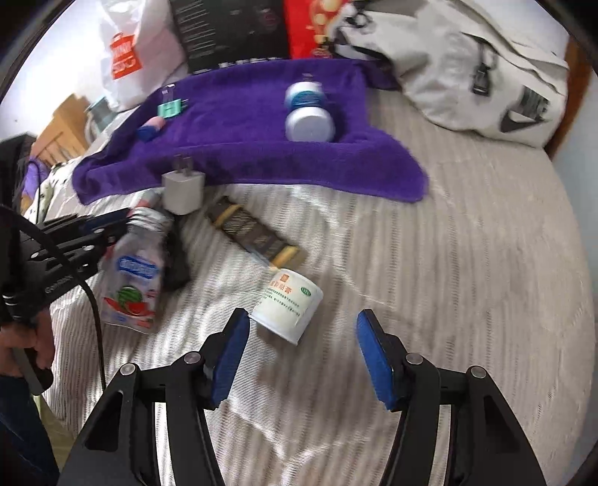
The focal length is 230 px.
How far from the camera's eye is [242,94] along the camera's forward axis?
0.25 meters

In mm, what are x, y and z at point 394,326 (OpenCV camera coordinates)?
(53, 43, 123)

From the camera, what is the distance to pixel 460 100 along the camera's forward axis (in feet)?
0.51

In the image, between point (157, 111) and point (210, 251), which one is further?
point (157, 111)

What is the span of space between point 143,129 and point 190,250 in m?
0.22

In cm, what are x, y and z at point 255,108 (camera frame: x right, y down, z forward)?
(-5.7, -16.9, 22.6)

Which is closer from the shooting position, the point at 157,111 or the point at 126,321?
the point at 126,321

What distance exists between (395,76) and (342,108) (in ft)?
0.33

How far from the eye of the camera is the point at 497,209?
15.2 cm

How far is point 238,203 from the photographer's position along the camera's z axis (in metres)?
0.17

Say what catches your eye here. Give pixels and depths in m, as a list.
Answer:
- small white jar [288, 303]: 0.110 m

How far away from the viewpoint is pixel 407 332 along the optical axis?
0.12 metres

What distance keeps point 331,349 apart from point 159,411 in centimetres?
12.7

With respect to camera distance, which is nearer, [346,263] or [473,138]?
[346,263]

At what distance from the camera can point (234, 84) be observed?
0.26 m

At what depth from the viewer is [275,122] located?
0.684 feet

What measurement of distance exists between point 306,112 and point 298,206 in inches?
3.02

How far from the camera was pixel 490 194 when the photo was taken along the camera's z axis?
15.9 centimetres
